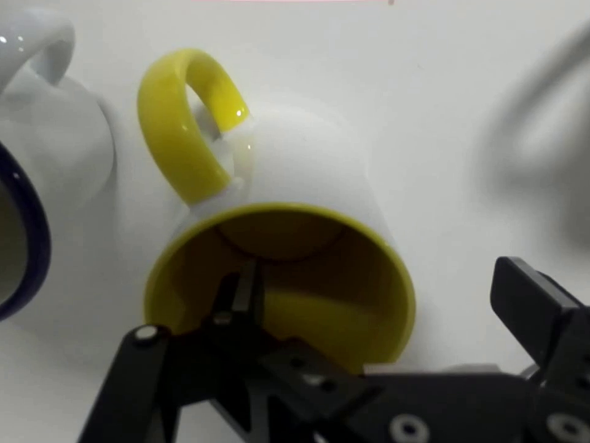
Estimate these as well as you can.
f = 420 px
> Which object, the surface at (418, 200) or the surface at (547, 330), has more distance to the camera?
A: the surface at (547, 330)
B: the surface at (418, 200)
B
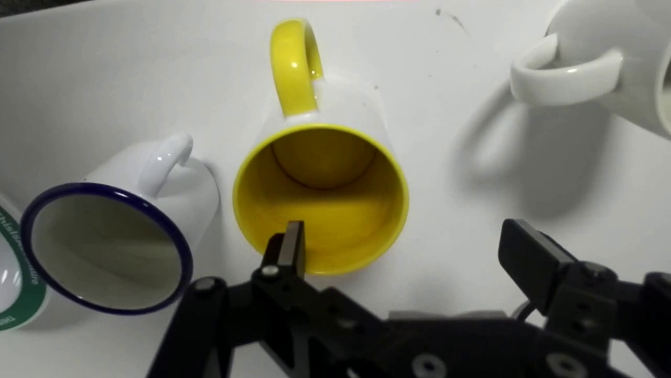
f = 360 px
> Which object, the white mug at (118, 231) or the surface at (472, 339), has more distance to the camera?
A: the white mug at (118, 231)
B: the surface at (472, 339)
A
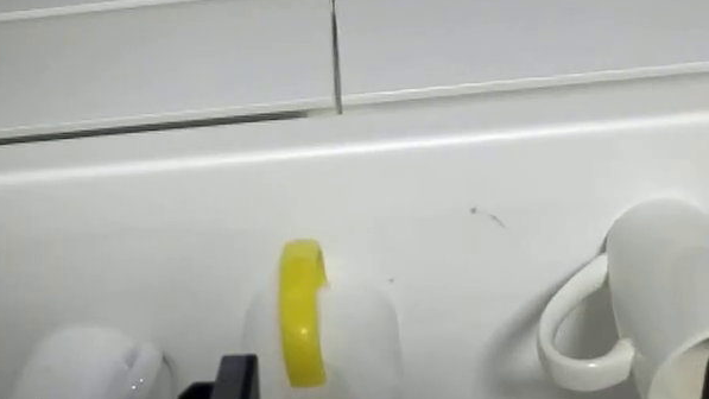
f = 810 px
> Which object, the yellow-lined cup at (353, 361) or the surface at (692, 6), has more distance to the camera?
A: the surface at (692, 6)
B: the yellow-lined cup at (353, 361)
A
